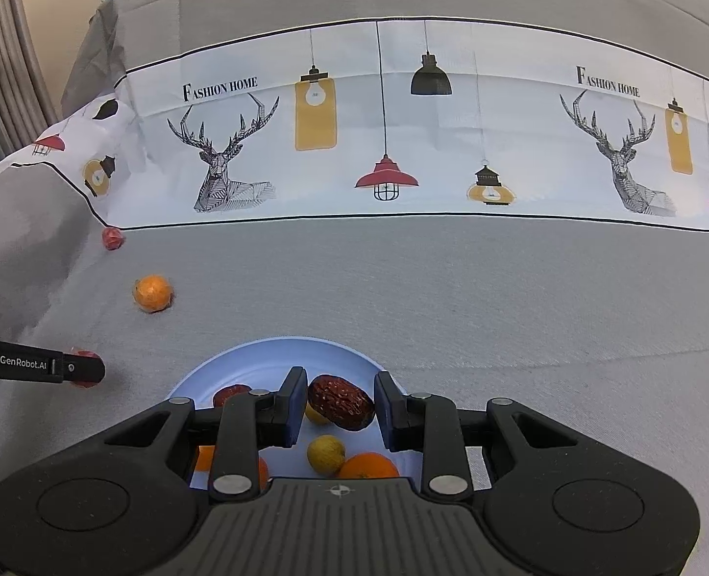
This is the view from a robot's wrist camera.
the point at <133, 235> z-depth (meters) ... 0.466
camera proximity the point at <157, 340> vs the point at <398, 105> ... point at <157, 340>
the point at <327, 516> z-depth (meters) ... 0.048
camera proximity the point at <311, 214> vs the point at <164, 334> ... point at <164, 334>
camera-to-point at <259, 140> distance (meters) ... 0.506
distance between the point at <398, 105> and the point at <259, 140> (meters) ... 0.210
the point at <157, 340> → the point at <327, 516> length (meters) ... 0.339
